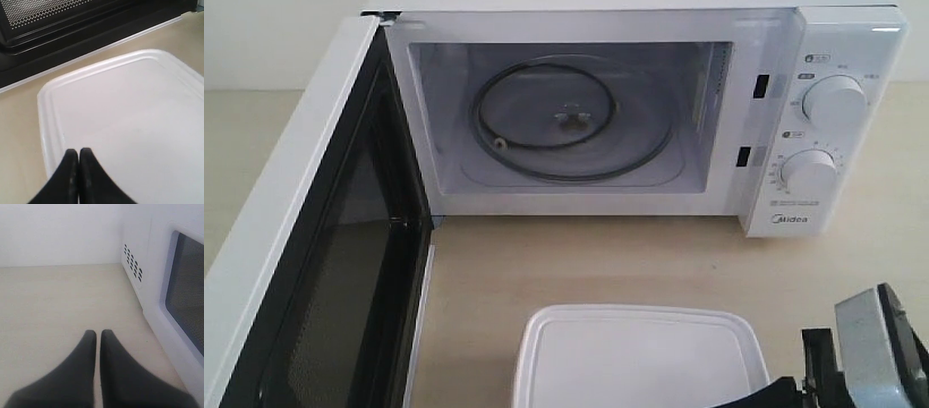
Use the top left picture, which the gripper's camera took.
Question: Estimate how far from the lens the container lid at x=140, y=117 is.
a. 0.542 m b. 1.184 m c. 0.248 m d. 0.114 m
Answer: c

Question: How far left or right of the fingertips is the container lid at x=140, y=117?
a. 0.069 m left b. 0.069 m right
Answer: b

